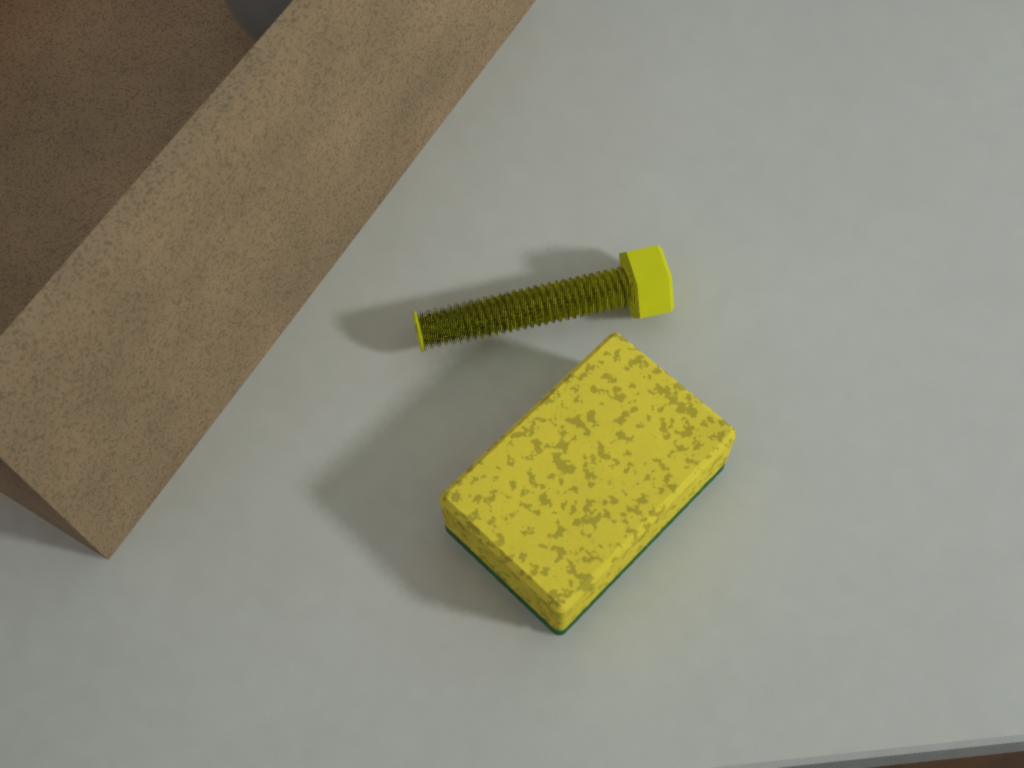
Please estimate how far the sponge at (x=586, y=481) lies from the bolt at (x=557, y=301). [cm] 7.7
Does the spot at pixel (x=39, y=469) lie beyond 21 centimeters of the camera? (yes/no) yes
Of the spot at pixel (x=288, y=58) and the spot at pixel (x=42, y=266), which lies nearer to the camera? spot at pixel (x=288, y=58)
